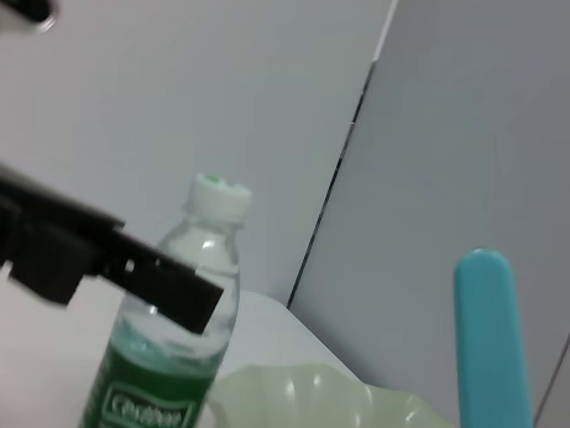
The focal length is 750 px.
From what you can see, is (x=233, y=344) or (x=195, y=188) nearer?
(x=195, y=188)

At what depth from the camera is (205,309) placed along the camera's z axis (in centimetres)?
32.1

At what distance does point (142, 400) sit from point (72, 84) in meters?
0.466

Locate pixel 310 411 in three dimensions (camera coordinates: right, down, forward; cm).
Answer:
(1.8, 13.3, 51.1)

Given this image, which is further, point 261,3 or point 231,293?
point 261,3

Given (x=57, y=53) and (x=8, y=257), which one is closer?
(x=8, y=257)

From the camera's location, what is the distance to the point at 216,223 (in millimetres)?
378

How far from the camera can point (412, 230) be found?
735 millimetres

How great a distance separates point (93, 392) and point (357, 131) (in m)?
0.542

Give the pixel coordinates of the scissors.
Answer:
[489, 366]

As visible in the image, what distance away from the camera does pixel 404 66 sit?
809mm

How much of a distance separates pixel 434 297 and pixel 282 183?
0.260 m

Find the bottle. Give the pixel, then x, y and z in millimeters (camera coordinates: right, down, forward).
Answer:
(166,355), at (-58, 70, 375)

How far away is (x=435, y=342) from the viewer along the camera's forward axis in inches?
26.20

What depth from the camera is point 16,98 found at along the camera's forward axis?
747mm

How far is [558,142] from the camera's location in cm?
58.7

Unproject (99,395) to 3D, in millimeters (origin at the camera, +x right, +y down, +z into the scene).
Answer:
(-93, 91, 386)

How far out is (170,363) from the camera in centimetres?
37.5

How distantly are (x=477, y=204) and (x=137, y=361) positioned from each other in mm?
380
